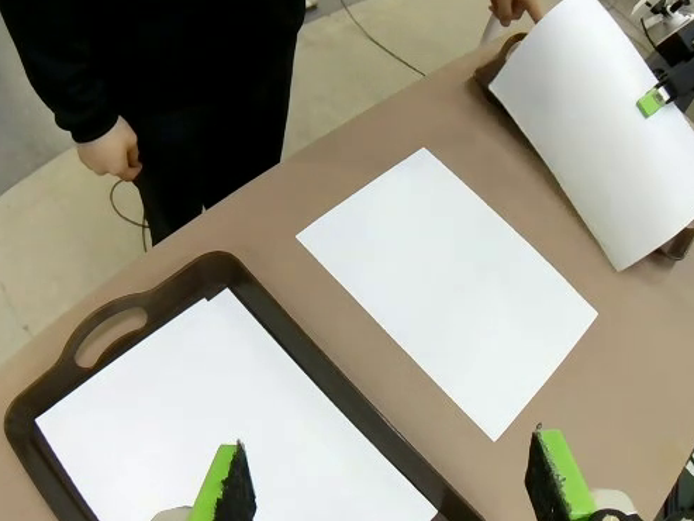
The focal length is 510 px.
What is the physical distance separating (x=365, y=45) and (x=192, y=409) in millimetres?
1925

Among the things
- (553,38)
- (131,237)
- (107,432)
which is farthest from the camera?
(131,237)

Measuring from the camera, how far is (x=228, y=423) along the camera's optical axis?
44.0 cm

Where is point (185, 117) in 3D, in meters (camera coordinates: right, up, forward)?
(-0.217, 0.194, 0.641)

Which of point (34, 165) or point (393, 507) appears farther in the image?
point (34, 165)

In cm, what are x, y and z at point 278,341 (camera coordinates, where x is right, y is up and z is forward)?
(-6.7, -7.7, 48.2)

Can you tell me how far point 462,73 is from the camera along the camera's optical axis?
2.339 feet

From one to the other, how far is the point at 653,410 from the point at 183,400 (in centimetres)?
52.4

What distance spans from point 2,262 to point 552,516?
174.9 cm

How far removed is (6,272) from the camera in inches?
54.52

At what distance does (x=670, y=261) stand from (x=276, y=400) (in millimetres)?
563

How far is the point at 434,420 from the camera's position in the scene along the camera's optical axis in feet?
1.54

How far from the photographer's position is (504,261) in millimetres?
568

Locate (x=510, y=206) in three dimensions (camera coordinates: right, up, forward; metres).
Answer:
(0.202, 0.070, 0.608)

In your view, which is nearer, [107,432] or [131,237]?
[107,432]

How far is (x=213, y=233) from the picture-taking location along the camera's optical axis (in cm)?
52.9

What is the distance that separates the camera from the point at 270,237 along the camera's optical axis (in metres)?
0.54

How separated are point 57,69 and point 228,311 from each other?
322 mm

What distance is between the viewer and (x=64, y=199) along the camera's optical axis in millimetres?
1524

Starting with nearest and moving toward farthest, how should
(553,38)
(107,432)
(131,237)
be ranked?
(107,432) < (553,38) < (131,237)

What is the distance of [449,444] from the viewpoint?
18.16 inches

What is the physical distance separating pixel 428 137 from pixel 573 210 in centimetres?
21.4
